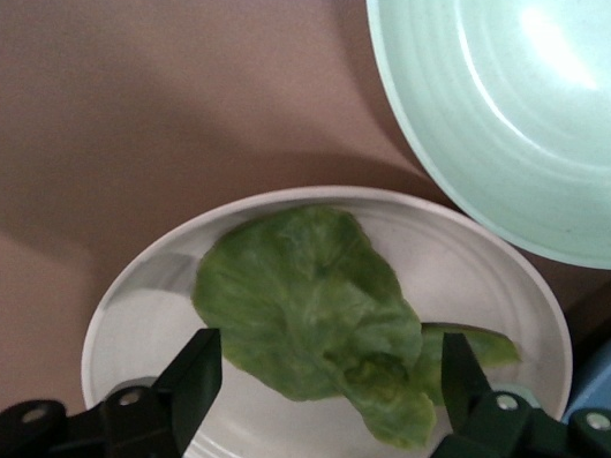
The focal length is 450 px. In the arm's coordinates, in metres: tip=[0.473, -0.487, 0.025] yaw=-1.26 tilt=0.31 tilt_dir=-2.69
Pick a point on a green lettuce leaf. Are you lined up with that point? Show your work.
Green lettuce leaf: pixel (316, 313)
Where the gripper would land: (331, 349)
Gap right in the picture ≈ -0.005 m
Gap up in the picture ≈ 0.013 m
Picture right, in the arm's axes = (cos(yaw), sin(yaw)) = (cos(-1.26), sin(-1.26)) = (0.306, -0.952)
Picture up, in the arm's axes = (-sin(yaw), cos(yaw)) = (0.952, 0.306)
Move = gap right · picture right + gap up · picture up = -0.005 · (0.306, -0.952) + 0.013 · (0.952, 0.306) = (0.011, 0.009) m
Goal = tip + move = (0.473, -0.487) + (0.011, 0.009) = (0.484, -0.478) m
Distance to move = √(0.011² + 0.009²) = 0.014 m
Lined up (within 0.02 m)? 0.014 < 0.02, so yes
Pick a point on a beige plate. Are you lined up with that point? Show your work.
Beige plate: pixel (493, 278)
Where the gripper would land: (331, 349)
Gap right in the picture ≈ 0.068 m
Gap up in the picture ≈ 0.015 m
Picture right, in the arm's axes = (cos(yaw), sin(yaw)) = (cos(-1.26), sin(-1.26)) = (0.306, -0.952)
Picture up, in the arm's axes = (-sin(yaw), cos(yaw)) = (0.952, 0.306)
Move = gap right · picture right + gap up · picture up = 0.068 · (0.306, -0.952) + 0.015 · (0.952, 0.306) = (0.035, -0.060) m
Goal = tip + move = (0.473, -0.487) + (0.035, -0.060) = (0.508, -0.547) m
Distance to move = √(0.035² + (-0.060)²) = 0.069 m
Lined up (within 0.02 m)? 0.069 ≥ 0.02, so no
